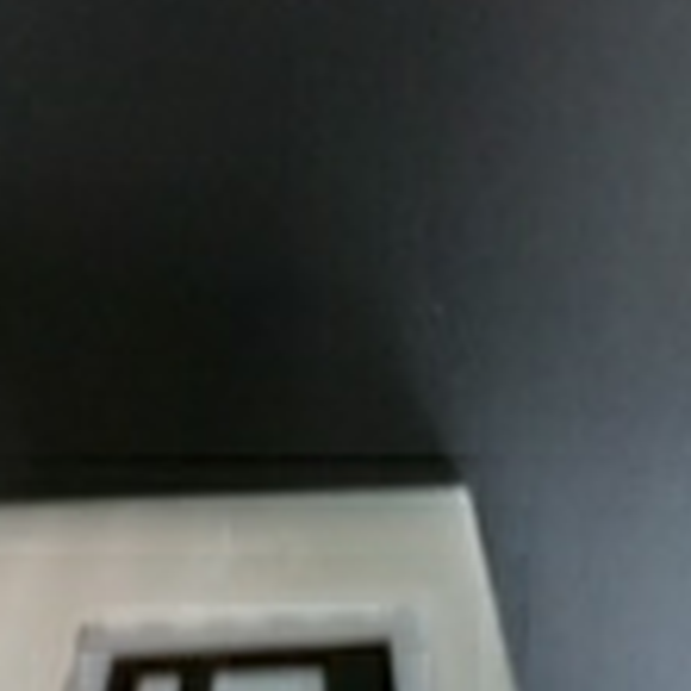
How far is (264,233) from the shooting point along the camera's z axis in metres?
0.082

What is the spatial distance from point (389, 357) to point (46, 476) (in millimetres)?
30

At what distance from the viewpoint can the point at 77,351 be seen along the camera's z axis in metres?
0.083

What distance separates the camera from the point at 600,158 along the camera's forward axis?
0.268 feet

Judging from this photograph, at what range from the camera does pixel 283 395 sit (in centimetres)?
8.4

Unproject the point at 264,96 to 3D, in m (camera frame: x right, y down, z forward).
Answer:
(-0.007, -0.011, 0.081)

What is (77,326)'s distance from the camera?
0.083 m

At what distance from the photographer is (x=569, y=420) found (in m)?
0.085

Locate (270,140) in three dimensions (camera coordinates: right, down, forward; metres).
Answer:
(-0.006, -0.009, 0.081)

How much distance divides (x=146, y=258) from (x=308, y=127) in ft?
0.049

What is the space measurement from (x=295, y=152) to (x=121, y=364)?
0.71 inches

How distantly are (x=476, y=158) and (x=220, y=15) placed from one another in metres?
0.022

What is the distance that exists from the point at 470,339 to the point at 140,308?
0.092 ft

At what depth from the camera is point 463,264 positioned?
0.083 metres

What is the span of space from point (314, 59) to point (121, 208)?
0.017 meters

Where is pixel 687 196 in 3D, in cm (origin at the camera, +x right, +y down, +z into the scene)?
(2.8, -0.7, 8.2)

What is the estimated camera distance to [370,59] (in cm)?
8.0

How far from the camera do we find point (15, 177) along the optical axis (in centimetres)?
8.1
